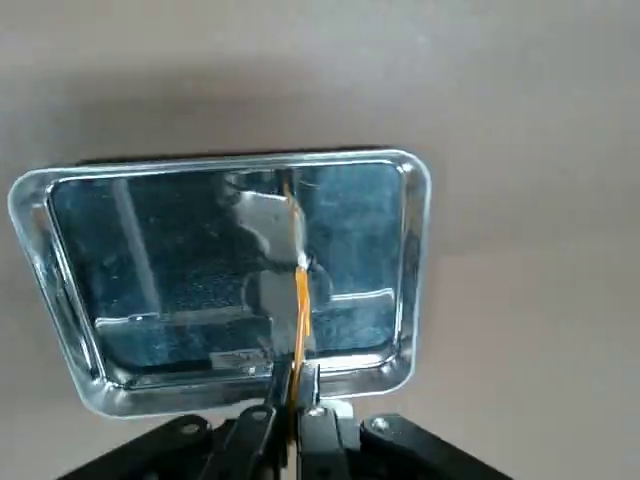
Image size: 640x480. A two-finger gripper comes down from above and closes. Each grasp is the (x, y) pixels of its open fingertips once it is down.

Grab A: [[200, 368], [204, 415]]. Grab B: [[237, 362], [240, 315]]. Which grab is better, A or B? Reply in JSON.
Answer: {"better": "A", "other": "misses"}

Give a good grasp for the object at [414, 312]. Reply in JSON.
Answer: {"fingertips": [[222, 416], [231, 363]]}

